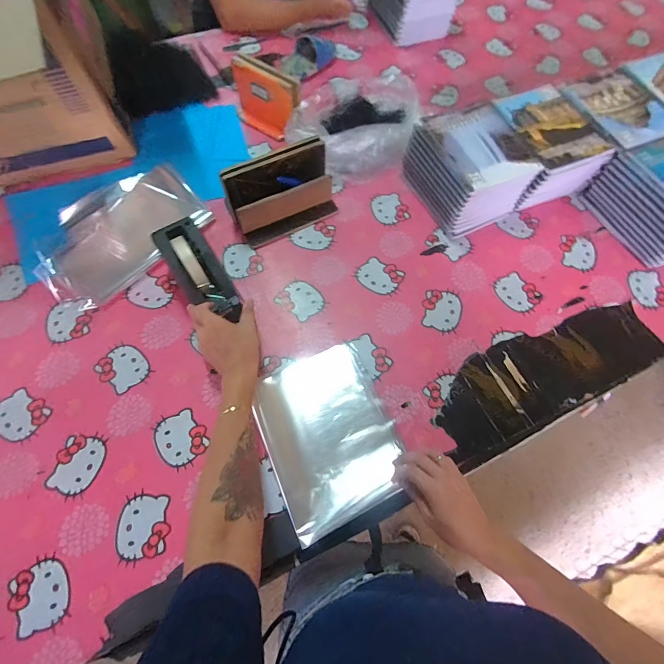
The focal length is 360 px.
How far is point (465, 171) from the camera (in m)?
0.648
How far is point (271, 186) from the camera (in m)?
0.628
